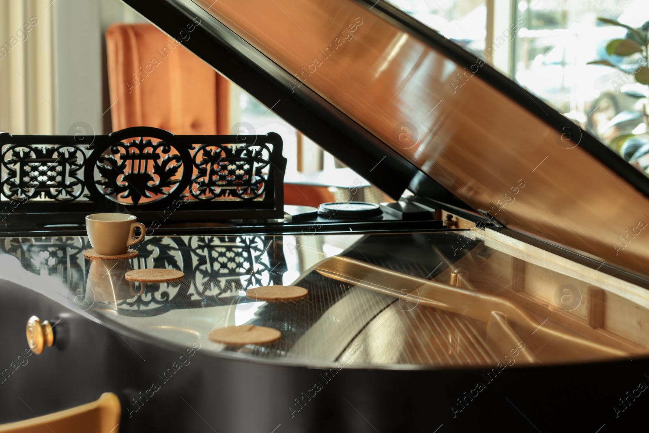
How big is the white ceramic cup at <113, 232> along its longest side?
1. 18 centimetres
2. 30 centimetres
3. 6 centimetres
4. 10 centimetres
4
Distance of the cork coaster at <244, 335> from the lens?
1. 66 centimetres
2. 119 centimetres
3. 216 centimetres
2
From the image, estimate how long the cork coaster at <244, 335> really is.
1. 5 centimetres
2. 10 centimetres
2
